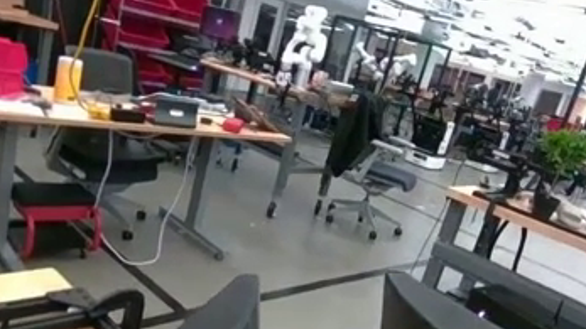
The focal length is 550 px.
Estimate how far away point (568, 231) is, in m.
2.386
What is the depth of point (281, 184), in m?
4.165
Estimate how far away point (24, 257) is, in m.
2.595
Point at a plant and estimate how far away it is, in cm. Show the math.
Pixel: (569, 147)
Endpoints: (565, 130), (573, 173)
Size in pixels = √((573 − 565)² + (173 − 130)²) = 44 px
Physical size ≈ 20.4 cm
Depth = focal length × physical size / size in pixels = 550 × 20.4 / 44 = 255.0 cm
